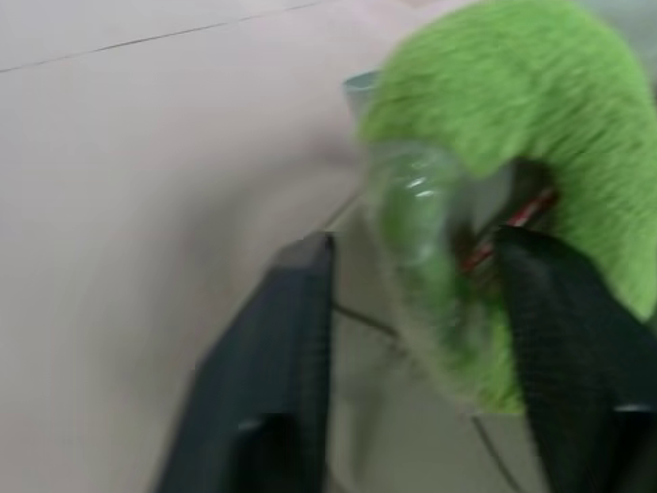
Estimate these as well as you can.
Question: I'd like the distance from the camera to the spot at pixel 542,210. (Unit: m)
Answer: About 0.101 meters

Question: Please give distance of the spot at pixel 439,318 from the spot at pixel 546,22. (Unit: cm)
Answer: About 5.6 centimeters

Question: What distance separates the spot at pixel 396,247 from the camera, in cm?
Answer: About 9.5 centimeters

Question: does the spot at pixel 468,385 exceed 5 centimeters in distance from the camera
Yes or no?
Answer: Yes

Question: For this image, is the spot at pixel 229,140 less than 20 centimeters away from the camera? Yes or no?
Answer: No

